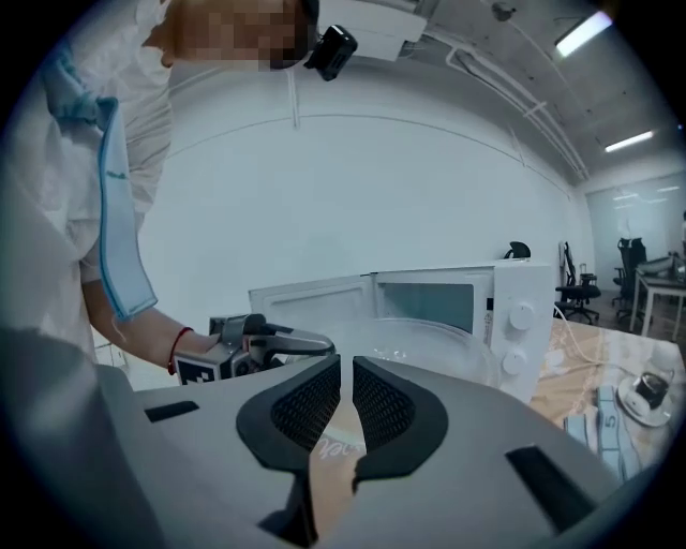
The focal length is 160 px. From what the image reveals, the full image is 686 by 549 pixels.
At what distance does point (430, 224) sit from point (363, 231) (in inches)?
18.16

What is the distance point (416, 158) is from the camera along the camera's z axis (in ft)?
3.186

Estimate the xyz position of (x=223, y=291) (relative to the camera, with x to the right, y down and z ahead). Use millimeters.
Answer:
(-660, 89, 765)

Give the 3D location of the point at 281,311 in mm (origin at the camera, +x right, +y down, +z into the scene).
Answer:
(-158, 92, 387)

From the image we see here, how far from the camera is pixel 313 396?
76mm

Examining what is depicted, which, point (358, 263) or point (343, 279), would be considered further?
point (358, 263)

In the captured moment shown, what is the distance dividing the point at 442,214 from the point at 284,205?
102.0 centimetres

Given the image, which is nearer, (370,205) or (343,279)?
(343,279)

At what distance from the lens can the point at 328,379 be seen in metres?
0.091

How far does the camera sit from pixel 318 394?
0.081 meters

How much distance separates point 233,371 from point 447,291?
0.653m

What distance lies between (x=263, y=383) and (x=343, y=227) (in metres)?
0.894

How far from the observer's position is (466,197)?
3.293 ft

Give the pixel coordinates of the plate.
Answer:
(418,344)

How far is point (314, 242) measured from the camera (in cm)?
87.3

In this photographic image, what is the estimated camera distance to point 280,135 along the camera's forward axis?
85.4cm

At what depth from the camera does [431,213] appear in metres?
0.969

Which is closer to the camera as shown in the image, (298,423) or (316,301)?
(298,423)
